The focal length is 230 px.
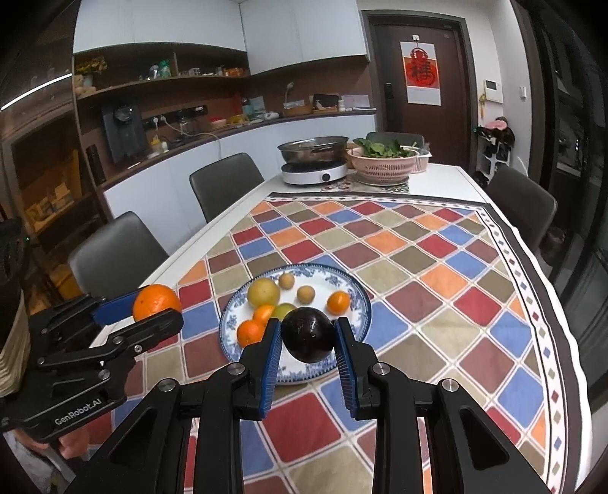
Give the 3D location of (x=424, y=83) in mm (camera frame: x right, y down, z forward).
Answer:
(1088, -1656, 1504)

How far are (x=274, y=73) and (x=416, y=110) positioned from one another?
1.354m

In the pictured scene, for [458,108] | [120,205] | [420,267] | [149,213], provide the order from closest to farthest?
[420,267] → [120,205] → [149,213] → [458,108]

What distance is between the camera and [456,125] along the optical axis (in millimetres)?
1627

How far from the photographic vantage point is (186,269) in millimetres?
477

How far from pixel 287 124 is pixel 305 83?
488 mm

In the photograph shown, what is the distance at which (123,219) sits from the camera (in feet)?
2.265

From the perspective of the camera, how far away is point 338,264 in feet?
1.377

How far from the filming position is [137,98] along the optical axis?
0.922 meters

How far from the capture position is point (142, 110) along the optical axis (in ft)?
3.295

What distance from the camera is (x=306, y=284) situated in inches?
14.95

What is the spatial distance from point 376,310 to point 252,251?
29.6 cm

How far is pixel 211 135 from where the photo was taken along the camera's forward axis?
1204 mm

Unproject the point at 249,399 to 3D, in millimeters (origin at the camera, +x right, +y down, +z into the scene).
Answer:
(-19, 45, 66)

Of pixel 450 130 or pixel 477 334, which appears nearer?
pixel 477 334

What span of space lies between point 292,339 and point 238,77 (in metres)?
2.232

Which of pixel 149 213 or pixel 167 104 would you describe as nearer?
pixel 149 213
